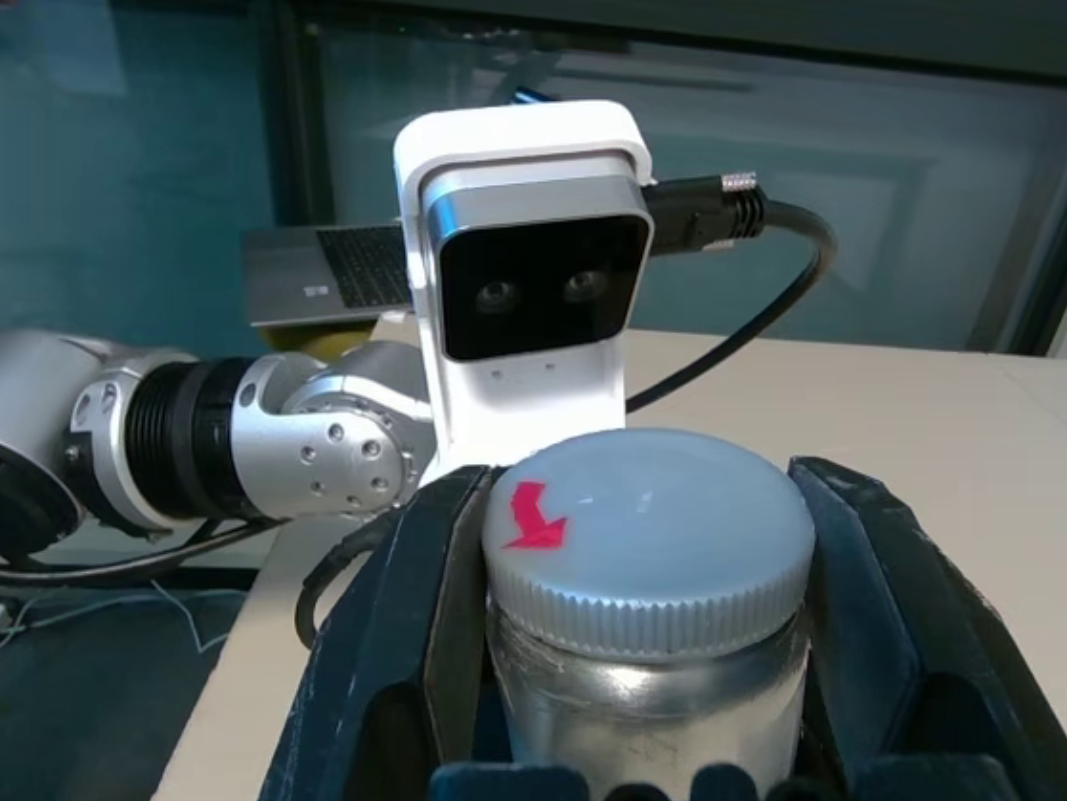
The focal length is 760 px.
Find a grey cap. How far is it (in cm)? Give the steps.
Location: (653, 547)
Opposite edges: (484, 546), (811, 546)
Apparent size = 811 − 484 = 327 px
Real size ≈ 4.5 cm
Distance = focal length × real size / apparent size = 760 × 4.5 / 327 = 10.5 cm
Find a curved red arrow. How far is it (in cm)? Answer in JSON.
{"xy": [538, 534], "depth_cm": 10.5}
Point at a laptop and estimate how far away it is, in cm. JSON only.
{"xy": [308, 276], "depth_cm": 74.9}
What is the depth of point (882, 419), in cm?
59.8
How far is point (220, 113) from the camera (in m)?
1.173
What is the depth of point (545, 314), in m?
0.184
